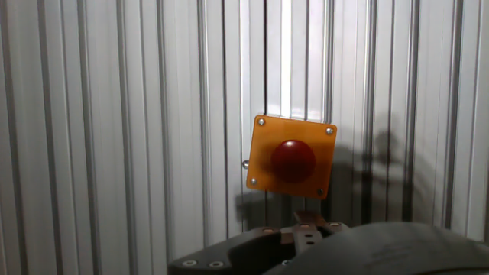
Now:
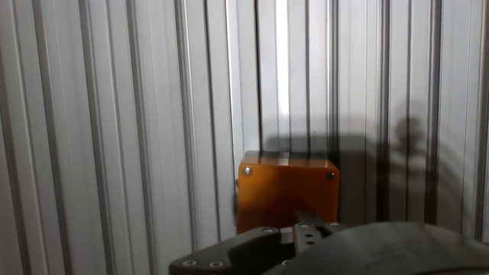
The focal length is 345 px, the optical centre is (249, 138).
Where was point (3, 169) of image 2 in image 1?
[43, 145]
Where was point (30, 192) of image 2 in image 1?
[66, 165]
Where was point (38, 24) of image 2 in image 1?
[80, 22]
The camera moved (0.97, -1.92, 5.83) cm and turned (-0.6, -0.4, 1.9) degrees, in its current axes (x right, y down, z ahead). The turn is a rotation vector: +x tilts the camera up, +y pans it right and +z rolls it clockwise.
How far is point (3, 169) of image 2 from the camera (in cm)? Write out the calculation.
Same point in image 1: (43, 145)
Lens distortion: small
Corrected for the turn = (43, 145) rotated by (0.6, 0.4, -1.9) degrees = (47, 148)
Shift in x = 47 - 3 = 44 px
Pixels from centre = 47 - 249 = -202 px
Depth = (focal length * move right - pixels from centre * move ahead) / shift = (345 * 0.97 - (-202) * 5.83) / 44 = (334.65 - (-1177.66)) / 44 = 1512.31 / 44 = 34.4 cm
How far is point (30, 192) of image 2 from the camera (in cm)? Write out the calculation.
Same point in image 1: (66, 165)
Lens distortion: small
Corrected for the turn = (66, 165) rotated by (0.6, 0.4, -1.9) degrees = (70, 167)
Shift in x = 70 - 30 = 40 px
Pixels from centre = 70 - 249 = -179 px
Depth = (focal length * move right - pixels from centre * move ahead) / shift = (345 * 0.97 - (-179) * 5.83) / 40 = (334.65 - (-1043.57)) / 40 = 1378.22 / 40 = 34.5 cm
